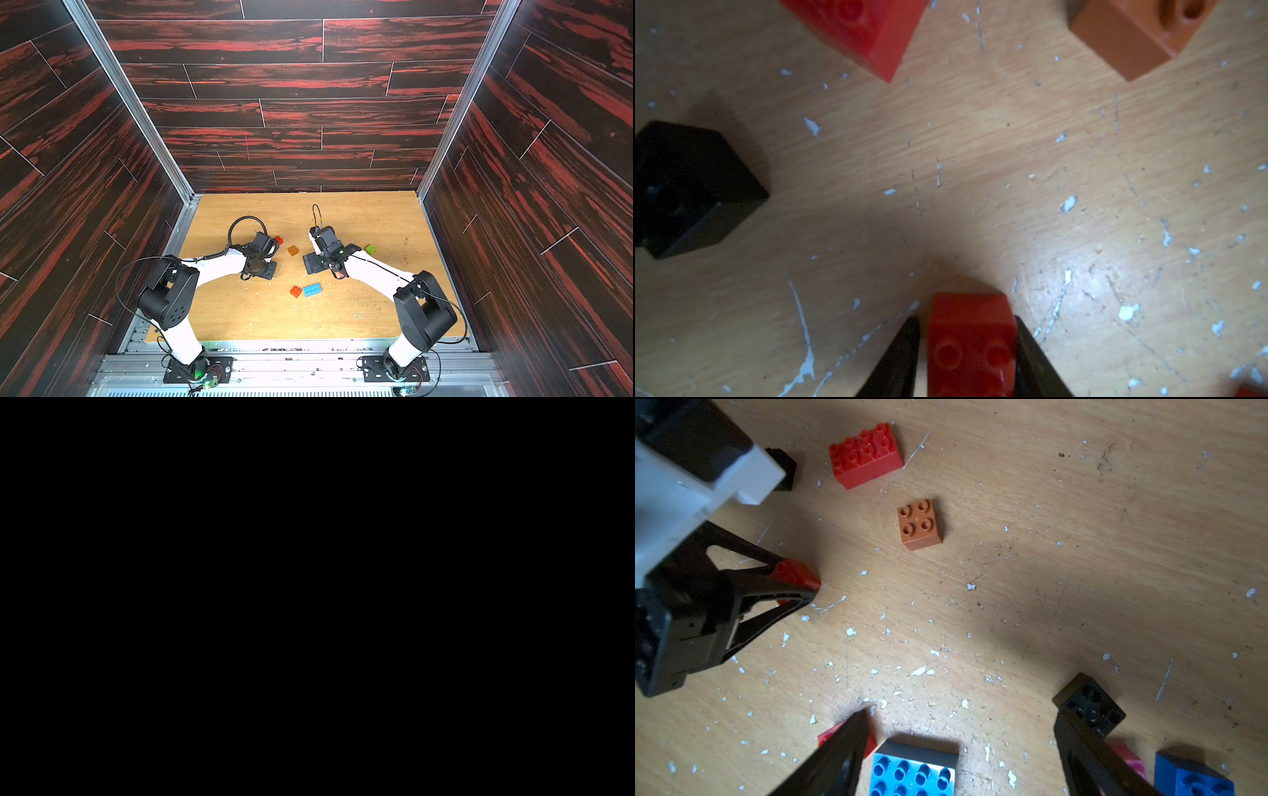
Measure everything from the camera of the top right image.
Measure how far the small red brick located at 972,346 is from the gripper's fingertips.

I'd put it at 2.0 centimetres.

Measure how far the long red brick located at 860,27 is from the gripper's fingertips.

I'd put it at 10.6 centimetres.

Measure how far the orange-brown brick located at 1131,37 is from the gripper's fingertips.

I'd put it at 11.7 centimetres.

